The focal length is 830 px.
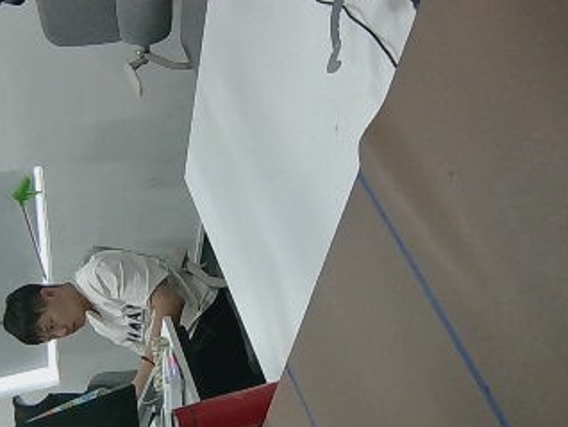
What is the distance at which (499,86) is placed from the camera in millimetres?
625

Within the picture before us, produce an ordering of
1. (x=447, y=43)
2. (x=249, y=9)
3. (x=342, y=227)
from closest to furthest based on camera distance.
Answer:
(x=447, y=43) < (x=342, y=227) < (x=249, y=9)

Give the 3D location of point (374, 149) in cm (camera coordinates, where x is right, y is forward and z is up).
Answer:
(8.8, 81.1, 6.3)

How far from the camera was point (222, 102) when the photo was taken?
5.010 ft

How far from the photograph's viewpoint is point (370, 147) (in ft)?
2.684

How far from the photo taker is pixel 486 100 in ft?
2.105

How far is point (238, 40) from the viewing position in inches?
54.76

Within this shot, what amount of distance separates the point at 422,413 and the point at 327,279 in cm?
21.3

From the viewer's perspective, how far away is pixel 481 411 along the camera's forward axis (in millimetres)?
727

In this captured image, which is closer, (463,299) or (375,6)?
(463,299)

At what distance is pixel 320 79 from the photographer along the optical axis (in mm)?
1134

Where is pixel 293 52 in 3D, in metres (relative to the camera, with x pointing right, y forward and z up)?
(0.014, 1.197, 0.232)

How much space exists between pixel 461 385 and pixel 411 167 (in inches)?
7.96

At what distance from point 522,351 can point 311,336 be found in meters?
0.431

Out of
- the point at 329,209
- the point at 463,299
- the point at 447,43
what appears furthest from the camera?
the point at 329,209

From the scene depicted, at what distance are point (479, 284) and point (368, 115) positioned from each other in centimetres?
38.7

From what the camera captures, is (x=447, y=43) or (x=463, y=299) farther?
(x=463, y=299)

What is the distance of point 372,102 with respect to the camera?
1017 millimetres

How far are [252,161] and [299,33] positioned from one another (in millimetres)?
316

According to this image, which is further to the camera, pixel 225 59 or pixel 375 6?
pixel 225 59

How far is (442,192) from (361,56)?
13.69 inches

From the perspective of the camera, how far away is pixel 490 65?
0.631m

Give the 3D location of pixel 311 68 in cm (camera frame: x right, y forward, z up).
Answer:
(3.8, 115.8, 20.2)
